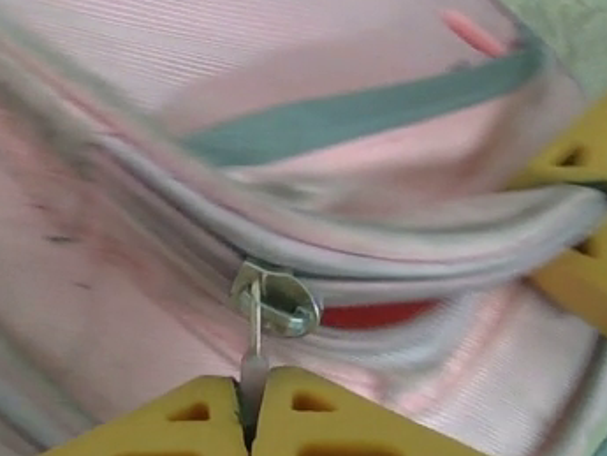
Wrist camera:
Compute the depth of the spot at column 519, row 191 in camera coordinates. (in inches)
Looks like 5.9 in.
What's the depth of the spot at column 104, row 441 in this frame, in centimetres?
I'd say 7.4 cm.
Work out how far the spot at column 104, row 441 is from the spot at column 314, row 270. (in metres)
0.045 m
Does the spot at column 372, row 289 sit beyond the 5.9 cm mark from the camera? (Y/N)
Y
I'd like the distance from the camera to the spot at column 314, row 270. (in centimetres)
It's 11.0 cm away.
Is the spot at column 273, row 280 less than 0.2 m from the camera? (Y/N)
Y
